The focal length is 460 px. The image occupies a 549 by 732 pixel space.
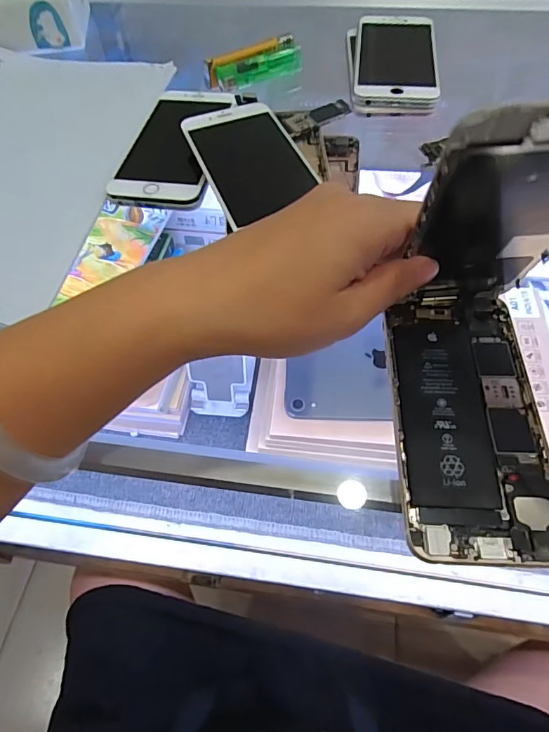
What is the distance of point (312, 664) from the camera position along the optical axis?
1.494 ft

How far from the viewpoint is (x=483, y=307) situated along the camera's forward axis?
0.251 meters

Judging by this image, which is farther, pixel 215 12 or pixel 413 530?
pixel 215 12

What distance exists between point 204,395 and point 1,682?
0.913 meters

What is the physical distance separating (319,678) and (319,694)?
0.069ft

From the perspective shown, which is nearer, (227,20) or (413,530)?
(413,530)

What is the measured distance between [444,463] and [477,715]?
1.370 ft

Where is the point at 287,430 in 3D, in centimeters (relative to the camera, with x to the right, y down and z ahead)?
(1.2, 6.1, 44.0)

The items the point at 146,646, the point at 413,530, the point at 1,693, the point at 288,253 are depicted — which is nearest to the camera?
the point at 288,253

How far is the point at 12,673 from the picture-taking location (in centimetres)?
98.3

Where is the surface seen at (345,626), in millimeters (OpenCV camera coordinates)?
(152, 555, 980)

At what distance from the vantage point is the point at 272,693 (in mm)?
423

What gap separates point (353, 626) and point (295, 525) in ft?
2.160

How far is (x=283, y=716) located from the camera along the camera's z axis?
0.395 metres

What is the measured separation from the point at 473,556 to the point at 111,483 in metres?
0.401

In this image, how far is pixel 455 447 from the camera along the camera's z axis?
20.9cm

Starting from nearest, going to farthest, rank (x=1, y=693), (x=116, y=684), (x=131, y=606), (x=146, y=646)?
(x=116, y=684)
(x=146, y=646)
(x=131, y=606)
(x=1, y=693)

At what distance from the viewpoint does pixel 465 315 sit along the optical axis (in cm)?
24.7

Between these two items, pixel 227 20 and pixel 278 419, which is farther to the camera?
pixel 227 20

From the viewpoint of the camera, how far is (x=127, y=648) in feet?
1.565

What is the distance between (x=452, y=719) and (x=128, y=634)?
0.338 m

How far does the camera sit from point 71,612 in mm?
564

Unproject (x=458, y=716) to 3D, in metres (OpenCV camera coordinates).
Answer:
(0.181, 0.345, 0.455)
